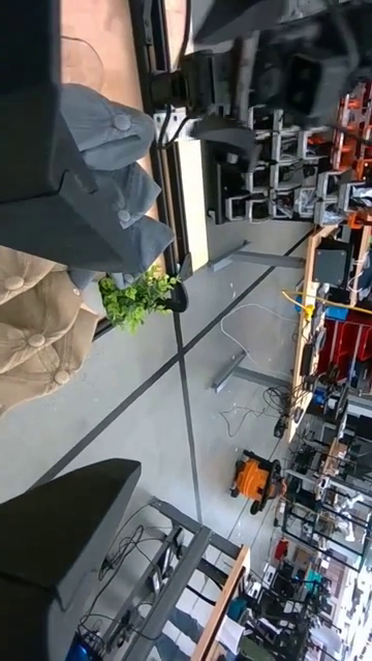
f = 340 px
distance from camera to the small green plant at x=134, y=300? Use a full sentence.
The small green plant at x=134, y=300 sits 0.51 m from the camera.
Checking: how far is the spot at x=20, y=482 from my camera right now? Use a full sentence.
The spot at x=20, y=482 appears at a camera distance of 1.57 m.
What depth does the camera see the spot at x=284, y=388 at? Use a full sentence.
The camera sees the spot at x=284, y=388 at a depth of 3.03 m.
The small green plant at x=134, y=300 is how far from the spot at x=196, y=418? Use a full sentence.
The Euclidean distance from the spot at x=196, y=418 to the small green plant at x=134, y=300 measures 2.69 m.
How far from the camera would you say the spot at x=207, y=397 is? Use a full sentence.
The range from the camera to the spot at x=207, y=397 is 3.16 m.
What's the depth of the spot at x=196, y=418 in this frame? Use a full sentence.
From the lens, the spot at x=196, y=418 is about 3.06 m away.
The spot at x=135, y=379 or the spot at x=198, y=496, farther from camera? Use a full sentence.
Seen from the camera, of the spot at x=135, y=379 and the spot at x=198, y=496 the further one is the spot at x=198, y=496.
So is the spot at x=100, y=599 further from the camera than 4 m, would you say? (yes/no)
no
